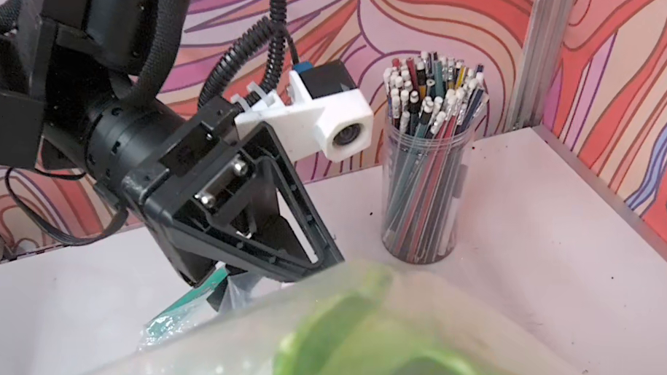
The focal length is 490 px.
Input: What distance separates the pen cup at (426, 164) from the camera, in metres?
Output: about 0.450 metres
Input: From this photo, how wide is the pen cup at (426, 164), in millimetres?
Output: about 77 millimetres
